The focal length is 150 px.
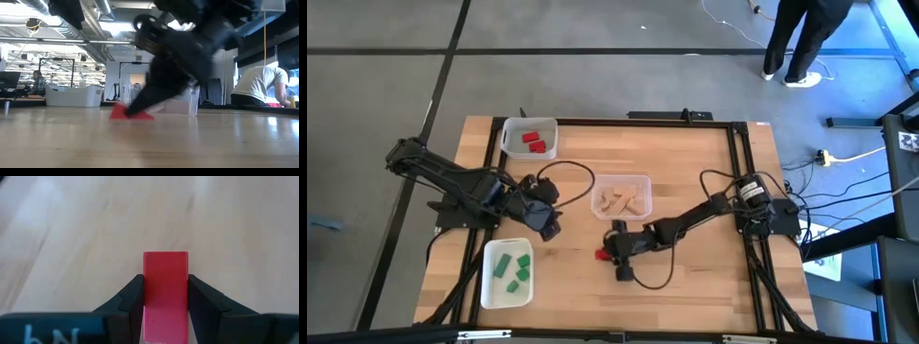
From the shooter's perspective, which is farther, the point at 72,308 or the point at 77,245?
the point at 77,245

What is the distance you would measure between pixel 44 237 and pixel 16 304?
6.5 cm

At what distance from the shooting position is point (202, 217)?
0.492 ft

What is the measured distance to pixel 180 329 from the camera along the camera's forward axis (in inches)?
3.60

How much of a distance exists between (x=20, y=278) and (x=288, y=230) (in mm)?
245

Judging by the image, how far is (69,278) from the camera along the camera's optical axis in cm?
12.9

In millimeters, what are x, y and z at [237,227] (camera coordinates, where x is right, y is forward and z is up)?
(83, 143, 30)

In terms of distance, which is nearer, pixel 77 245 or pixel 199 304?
pixel 199 304

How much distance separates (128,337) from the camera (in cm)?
6.2

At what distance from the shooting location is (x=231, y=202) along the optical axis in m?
0.157

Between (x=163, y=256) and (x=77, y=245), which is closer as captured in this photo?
(x=163, y=256)

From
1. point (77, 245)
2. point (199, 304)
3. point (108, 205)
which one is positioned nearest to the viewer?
point (199, 304)

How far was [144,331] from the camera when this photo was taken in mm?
93

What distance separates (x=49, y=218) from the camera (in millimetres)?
159

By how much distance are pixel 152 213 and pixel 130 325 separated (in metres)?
0.119

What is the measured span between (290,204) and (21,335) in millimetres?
221

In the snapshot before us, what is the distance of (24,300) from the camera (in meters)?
0.122

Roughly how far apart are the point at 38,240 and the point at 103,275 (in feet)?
0.262

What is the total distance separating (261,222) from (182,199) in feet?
0.262

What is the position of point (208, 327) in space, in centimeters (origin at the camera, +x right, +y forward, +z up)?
(2.8, 7.1, -3.2)

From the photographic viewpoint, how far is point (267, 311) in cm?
11.0

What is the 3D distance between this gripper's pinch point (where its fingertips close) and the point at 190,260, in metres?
0.037

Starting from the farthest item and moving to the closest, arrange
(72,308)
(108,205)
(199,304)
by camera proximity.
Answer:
(108,205)
(72,308)
(199,304)

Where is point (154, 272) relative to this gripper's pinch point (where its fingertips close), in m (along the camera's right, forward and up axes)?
(-0.007, -0.014, 0.010)

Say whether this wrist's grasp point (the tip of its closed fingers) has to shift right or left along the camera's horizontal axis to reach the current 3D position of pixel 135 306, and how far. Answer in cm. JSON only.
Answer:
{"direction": "left", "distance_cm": 1.7}

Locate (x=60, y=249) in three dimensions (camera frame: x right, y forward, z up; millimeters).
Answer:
(-83, 141, 9)

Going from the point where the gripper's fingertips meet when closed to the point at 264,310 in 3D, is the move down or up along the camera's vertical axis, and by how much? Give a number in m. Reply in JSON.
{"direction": "down", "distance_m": 0.019}
